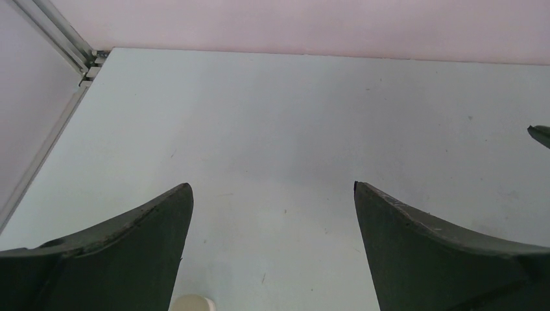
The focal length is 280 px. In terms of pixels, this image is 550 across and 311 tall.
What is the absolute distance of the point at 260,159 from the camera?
316 millimetres

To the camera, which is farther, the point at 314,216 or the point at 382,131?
the point at 382,131

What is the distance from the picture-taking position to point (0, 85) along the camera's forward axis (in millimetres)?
355

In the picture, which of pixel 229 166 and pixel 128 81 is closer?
pixel 229 166

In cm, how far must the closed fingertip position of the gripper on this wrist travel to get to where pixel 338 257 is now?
14.7

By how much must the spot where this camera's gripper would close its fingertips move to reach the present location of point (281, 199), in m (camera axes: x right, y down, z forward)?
(0.006, 0.027, 0.142)

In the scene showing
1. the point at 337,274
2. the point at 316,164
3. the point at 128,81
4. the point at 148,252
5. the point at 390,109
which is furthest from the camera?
the point at 128,81

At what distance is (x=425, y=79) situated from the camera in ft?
1.13

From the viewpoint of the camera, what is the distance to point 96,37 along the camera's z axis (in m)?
0.43

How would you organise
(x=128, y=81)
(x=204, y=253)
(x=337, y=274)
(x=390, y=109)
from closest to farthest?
(x=337, y=274)
(x=204, y=253)
(x=390, y=109)
(x=128, y=81)

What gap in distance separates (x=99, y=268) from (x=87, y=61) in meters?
0.49

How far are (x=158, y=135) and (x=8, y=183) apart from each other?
0.22 meters

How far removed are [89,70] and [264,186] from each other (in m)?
0.36

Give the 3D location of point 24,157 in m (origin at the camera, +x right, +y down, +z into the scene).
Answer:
(-0.355, 0.001, 0.389)

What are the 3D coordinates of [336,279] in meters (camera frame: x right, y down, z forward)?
(0.054, 0.112, 0.251)

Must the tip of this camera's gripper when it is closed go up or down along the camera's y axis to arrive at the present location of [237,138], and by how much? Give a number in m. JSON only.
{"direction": "up", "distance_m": 0.039}

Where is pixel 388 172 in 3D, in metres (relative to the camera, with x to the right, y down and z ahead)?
(0.118, 0.017, 0.294)

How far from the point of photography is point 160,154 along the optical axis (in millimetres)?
333

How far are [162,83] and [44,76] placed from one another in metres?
0.18

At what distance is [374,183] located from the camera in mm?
290

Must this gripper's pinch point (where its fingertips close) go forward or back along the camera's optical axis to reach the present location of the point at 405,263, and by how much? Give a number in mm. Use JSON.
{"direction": "back", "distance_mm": 57}

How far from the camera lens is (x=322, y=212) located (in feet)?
0.92

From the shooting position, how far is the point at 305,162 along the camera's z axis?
1.012 ft

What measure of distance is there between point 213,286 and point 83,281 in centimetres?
21.5

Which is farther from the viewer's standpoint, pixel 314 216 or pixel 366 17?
pixel 366 17

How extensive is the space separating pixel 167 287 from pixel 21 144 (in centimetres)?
41.7

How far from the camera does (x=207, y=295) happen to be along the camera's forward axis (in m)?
0.26
